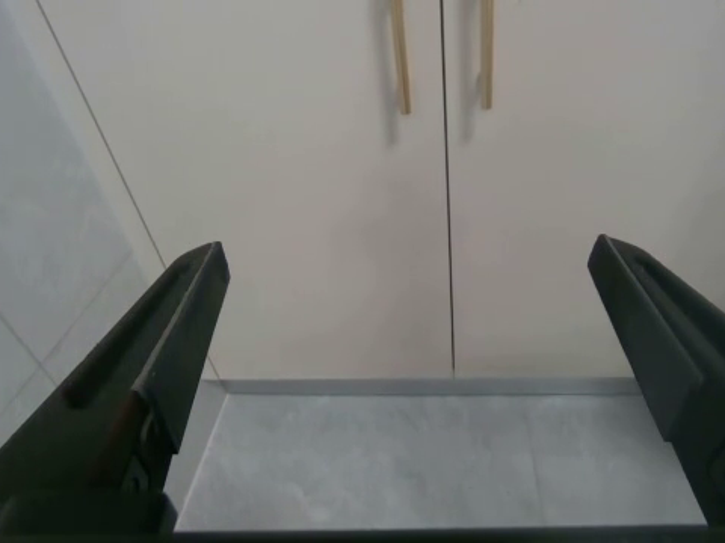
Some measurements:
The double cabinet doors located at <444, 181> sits 583 millimeters from the camera.
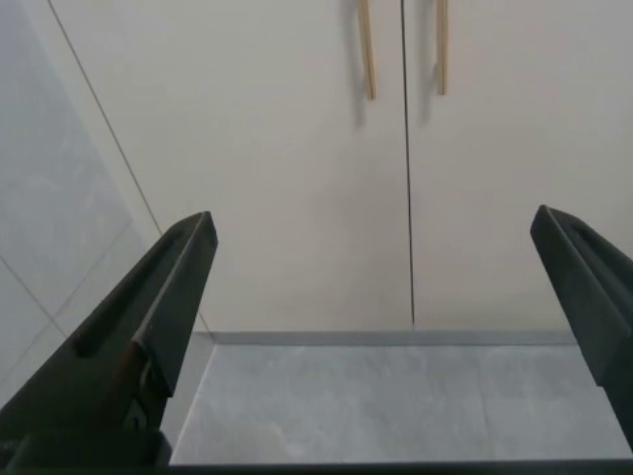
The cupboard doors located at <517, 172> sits 569 millimeters from the camera.
